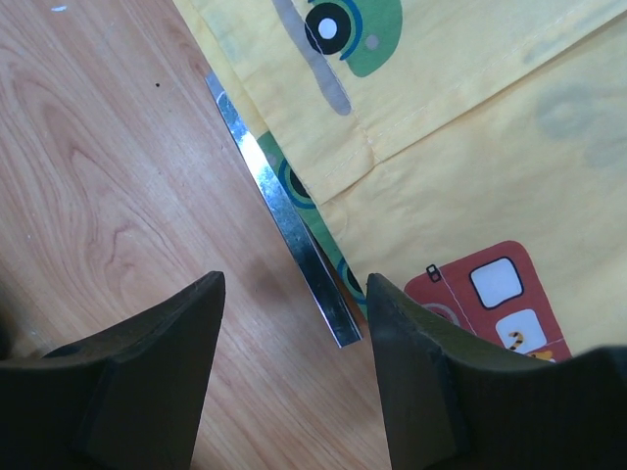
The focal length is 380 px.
The depth of pixel (327, 76) is 5.5 in.
Of the two, pixel (76, 449) and pixel (580, 117), the farther is pixel (580, 117).
Between pixel (347, 76) and pixel (206, 200), the nearer to the camera turns out to be pixel (347, 76).
The distance between the lens and pixel (18, 258) is 7.2 in.
The range from the camera to pixel (557, 297) is 5.8 in.
Pixel (76, 449) and pixel (206, 200) are 4.5 in apart.
